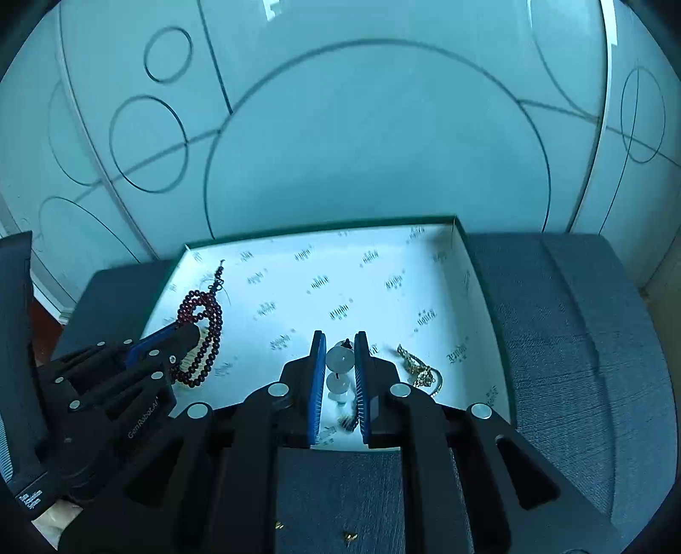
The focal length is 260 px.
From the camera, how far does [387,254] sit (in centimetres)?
27.1

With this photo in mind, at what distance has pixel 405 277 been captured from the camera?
0.248 meters

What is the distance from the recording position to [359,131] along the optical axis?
0.238 meters

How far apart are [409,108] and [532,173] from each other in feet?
0.576

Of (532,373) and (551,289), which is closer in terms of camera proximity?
(532,373)

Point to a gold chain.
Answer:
(419, 368)

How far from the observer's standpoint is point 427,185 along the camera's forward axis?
0.909ft

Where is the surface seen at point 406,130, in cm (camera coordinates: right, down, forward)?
(6.8, -14.8, 23.2)

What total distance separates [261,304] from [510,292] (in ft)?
0.808

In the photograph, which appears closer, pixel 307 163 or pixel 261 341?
pixel 261 341

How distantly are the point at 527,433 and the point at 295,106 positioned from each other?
1.157 ft

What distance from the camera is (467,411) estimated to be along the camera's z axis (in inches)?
2.59

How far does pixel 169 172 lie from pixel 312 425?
35.2 centimetres

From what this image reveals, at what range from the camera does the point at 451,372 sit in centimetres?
18.0

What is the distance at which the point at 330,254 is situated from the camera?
28.3 centimetres

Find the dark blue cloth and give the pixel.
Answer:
[574,341]

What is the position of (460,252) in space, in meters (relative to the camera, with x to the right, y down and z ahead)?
(0.117, -0.023, 0.236)

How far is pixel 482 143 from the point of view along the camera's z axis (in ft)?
0.747
